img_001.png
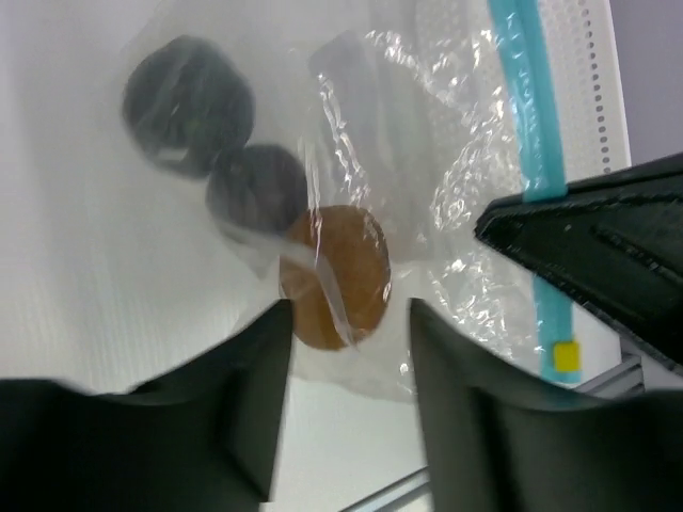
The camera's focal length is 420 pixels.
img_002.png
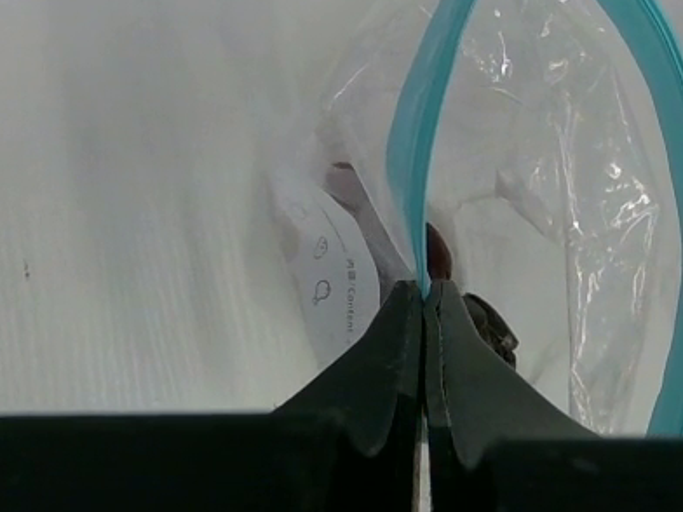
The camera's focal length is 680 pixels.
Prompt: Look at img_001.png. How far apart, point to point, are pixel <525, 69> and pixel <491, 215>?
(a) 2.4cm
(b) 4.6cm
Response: b

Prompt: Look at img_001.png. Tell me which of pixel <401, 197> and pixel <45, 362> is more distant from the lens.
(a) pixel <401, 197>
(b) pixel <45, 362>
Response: a

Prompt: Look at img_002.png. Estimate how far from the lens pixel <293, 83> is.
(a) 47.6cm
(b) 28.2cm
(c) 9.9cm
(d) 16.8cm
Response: b

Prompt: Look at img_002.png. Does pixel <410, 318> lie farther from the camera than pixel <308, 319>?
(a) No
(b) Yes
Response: a

